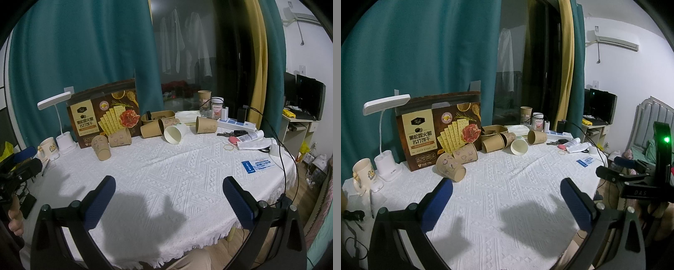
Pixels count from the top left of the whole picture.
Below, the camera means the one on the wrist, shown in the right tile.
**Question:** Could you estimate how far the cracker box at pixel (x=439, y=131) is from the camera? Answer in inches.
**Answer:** About 16 inches.

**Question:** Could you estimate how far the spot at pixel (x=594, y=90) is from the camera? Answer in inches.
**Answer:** About 60 inches.

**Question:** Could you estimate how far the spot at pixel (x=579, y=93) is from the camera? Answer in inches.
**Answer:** About 39 inches.

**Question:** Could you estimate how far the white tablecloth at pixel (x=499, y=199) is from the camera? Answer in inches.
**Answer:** About 13 inches.

